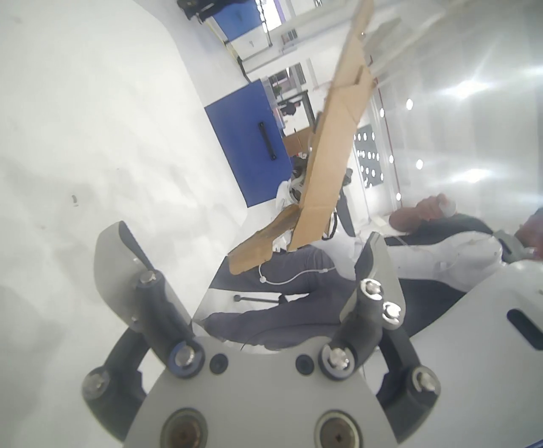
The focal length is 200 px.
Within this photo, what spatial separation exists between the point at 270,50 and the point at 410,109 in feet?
14.176

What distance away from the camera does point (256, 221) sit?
3.227m

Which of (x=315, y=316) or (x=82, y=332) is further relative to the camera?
(x=315, y=316)

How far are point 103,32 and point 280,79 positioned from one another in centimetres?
750.5

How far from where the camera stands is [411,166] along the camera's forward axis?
613.7cm

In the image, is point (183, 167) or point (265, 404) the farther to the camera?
point (183, 167)

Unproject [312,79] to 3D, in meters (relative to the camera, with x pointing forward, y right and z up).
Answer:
(6.324, 1.564, 4.582)

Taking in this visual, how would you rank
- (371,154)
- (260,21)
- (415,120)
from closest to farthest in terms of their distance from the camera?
(260,21), (415,120), (371,154)

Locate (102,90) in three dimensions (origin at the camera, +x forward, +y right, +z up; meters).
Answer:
(0.266, -0.226, 0.185)

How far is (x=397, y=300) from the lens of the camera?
0.082 m

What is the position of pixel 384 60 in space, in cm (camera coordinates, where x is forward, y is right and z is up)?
(561.0, 352.2, 477.7)

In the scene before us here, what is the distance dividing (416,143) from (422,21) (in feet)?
9.619

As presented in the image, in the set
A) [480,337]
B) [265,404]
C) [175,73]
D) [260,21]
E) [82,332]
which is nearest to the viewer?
[265,404]

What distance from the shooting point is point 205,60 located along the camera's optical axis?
309.5 centimetres

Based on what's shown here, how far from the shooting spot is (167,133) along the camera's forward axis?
39.6 centimetres

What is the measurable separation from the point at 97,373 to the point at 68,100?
0.970 feet

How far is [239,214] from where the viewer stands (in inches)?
25.25

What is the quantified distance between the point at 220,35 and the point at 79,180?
5.864 m

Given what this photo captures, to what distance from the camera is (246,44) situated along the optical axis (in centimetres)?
499.1

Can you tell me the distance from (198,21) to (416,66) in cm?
544.1

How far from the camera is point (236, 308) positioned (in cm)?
169.1

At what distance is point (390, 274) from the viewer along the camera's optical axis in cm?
9.0
